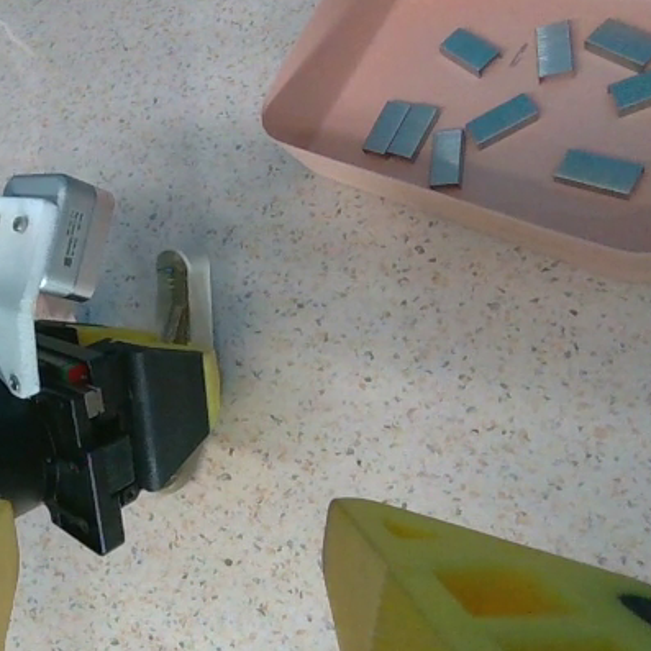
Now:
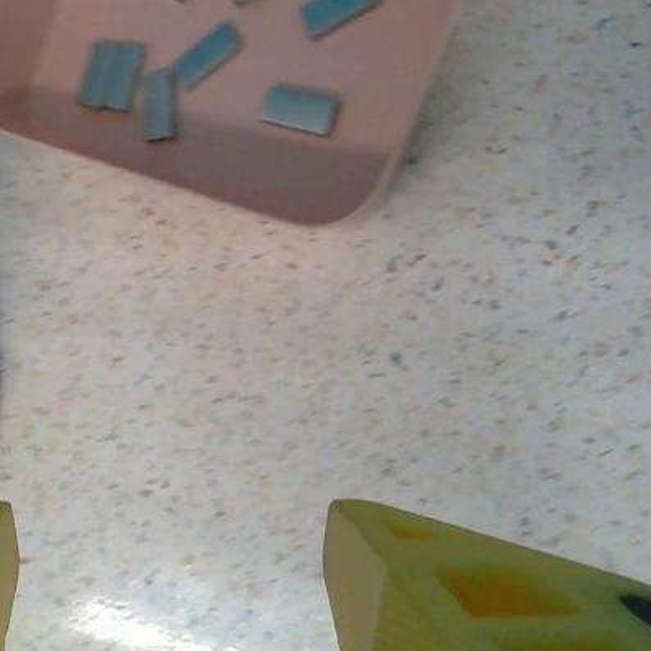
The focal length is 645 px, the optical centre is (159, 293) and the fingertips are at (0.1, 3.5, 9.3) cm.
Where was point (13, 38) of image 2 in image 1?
[317, 88]
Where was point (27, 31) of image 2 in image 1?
[327, 86]
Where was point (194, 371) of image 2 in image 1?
[452, 399]
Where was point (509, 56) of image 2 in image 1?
out of view
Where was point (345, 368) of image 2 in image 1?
[627, 416]
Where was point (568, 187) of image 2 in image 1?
out of view
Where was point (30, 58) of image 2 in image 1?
[324, 109]
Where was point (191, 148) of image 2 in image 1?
[476, 193]
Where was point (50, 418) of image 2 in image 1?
[284, 427]
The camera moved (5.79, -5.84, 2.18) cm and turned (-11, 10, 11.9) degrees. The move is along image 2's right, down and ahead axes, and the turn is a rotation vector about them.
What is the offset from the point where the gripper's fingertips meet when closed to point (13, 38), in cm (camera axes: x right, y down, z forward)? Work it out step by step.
In image 1: (317, 88)
Lens distortion: small
Corrected for the turn = (317, 88) rotated by (11, -10, -11.9) degrees = (149, -71)
Disparity in x = 149 - 13 = 136 px
Pixels from centre = 149 - 159 = -10 px
Depth = (focal length · move right - pixels from centre · move ahead) / disparity = (645 · 5.79 - (-10) · 2.18) / 136 = (3734.55 - (-21.8)) / 136 = 3756.35 / 136 = 27.6 cm
Right of the camera = (x - centre x) · depth / focal length = (13 - 159) · 27.6 / 645 = -6.2 cm
Down from the camera = (y - centre y) · depth / focal length = (38 - 293) · 27.6 / 645 = -10.9 cm
From the fingertips = (right, down, depth) - fingertips = (-6.2, -10.9, 27.6) - (0.1, 3.5, 9.3) = (-6.3, -14.4, 18.3) cm
Would closing now pinch that exact spot? no
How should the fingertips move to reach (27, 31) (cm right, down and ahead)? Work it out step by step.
In image 1: (327, 86)
Lens distortion: small
Corrected for the turn = (327, 86) rotated by (11, -10, -11.9) degrees = (159, -75)
Disparity in x = 159 - 27 = 132 px
Pixels from centre = 159 - 159 = 0 px
Depth = (focal length · move right - pixels from centre · move ahead) / disparity = (645 · 5.79 - 0 · 2.18) / 132 = (3734.55 - 0) / 132 = 3734.55 / 132 = 28.3 cm
Right of the camera ≈ -5.9 cm
Down from the camera ≈ -11.6 cm
From the fingertips = (right, down, depth) - fingertips = (-5.9, -11.6, 28.3) - (0.1, 3.5, 9.3) = (-6.0, -15.1, 19.0) cm
Would closing now pinch that exact spot? no
